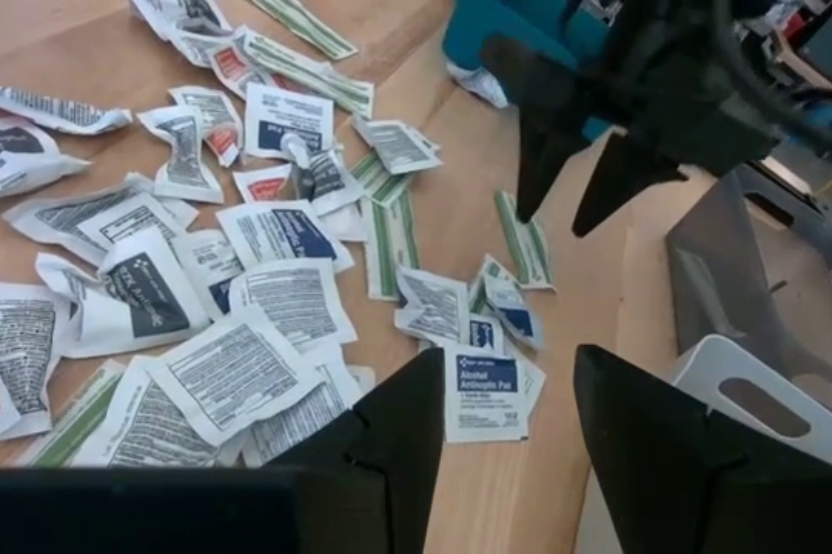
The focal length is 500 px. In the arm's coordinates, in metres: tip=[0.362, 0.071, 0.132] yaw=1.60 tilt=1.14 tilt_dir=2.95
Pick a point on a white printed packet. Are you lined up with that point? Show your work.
White printed packet: pixel (140, 313)
Going straight down, the gripper lands at: (342, 525)
Gap right in the image ≈ -0.098 m
Gap up in the image ≈ 0.065 m
Image right, in the arm's axes = (cos(yaw), sin(yaw)) = (cos(1.60), sin(1.60)) = (-0.029, 1.000)
Image up, in the arm's axes = (-sin(yaw), cos(yaw)) = (-1.000, -0.029)
Move = gap right × image right + gap up × image up = -0.098 × (-0.029, 1.000) + 0.065 × (-1.000, -0.029) = (-0.062, -0.100) m
Target = tip + move = (0.362, 0.071) + (-0.062, -0.100) = (0.300, -0.029) m
Length of the move = √((-0.062)² + (-0.100)²) = 0.118 m
Lined up (within 0.02 m)? 0.118 ≥ 0.02, so no
